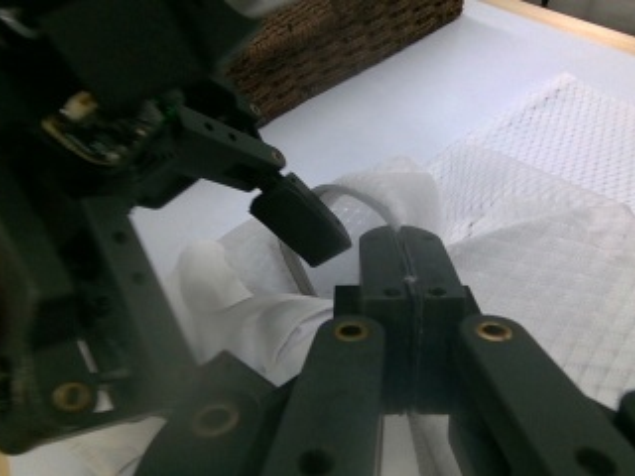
**depth of point column 612, row 116
Answer in a sentence.**
Point column 612, row 116 is at a depth of 0.291 m.

**What's the z-distance of point column 610, row 237 from the camera? Answer in a sentence.**
From where the picture was taken, point column 610, row 237 is about 0.223 m away.

**Point column 225, row 240 — depth? Answer in a sentence.**
The camera sees point column 225, row 240 at a depth of 0.295 m.

**Point column 574, row 332 and point column 362, row 137: which one is nearer to the camera? Answer in a sentence.**
From the camera's viewpoint, the closer of point column 574, row 332 and point column 362, row 137 is point column 574, row 332.

